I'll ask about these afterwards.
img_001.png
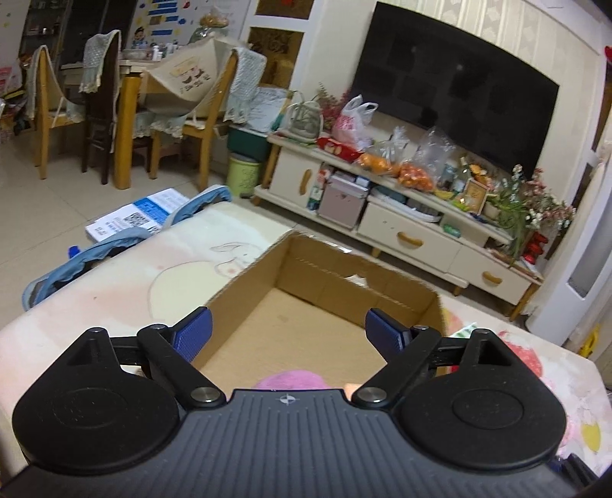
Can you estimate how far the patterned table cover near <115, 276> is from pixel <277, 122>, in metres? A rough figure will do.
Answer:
1.41 m
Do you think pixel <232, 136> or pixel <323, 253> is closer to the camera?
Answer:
Pixel <323, 253>
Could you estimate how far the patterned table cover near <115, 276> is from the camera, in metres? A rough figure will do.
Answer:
0.35 m
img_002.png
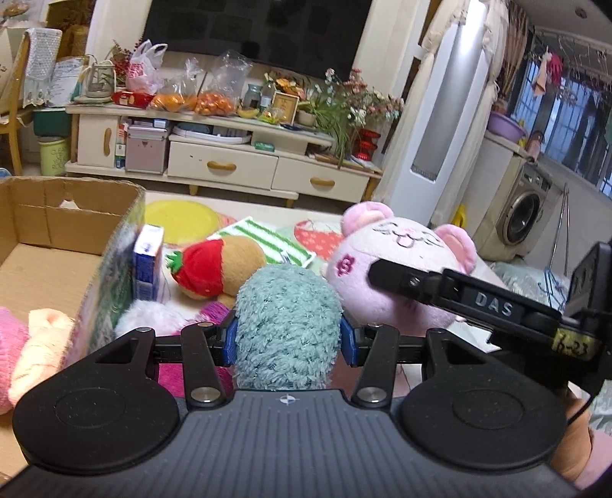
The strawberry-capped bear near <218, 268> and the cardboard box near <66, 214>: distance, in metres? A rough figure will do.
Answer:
0.19 m
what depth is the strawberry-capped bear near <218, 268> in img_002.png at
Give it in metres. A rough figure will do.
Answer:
0.27 m
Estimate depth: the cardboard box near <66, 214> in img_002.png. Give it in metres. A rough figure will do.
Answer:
0.25 m
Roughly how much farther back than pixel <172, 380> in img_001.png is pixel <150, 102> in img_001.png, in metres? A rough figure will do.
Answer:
1.38 m
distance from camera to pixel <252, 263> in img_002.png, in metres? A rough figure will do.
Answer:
0.29 m
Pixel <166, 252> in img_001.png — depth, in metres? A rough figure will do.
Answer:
0.43 m
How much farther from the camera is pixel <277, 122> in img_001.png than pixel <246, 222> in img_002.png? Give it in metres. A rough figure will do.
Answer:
1.13 m
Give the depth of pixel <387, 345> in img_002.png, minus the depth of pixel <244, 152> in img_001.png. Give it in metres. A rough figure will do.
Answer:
-1.54 m
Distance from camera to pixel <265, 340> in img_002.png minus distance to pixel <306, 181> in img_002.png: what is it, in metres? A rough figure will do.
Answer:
-1.28 m
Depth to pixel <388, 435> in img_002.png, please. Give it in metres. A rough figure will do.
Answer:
0.05 m
